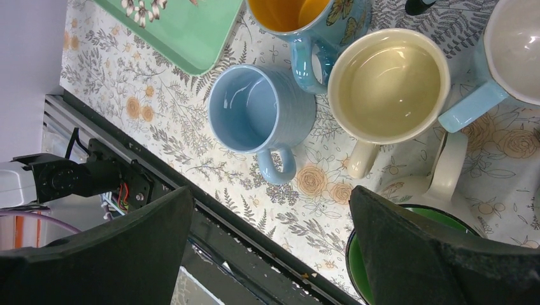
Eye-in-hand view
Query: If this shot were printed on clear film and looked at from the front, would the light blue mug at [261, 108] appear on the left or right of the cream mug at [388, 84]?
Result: left
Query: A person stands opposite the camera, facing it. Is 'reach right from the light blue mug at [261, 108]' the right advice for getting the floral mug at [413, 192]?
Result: no
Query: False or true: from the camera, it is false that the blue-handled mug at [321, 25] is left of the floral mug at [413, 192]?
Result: false
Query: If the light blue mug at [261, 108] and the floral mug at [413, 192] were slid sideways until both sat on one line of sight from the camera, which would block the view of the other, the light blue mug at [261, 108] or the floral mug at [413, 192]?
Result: the floral mug
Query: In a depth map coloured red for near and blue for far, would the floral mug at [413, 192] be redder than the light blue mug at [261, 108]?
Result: yes
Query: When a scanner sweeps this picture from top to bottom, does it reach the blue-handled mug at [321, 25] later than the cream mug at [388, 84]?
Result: no
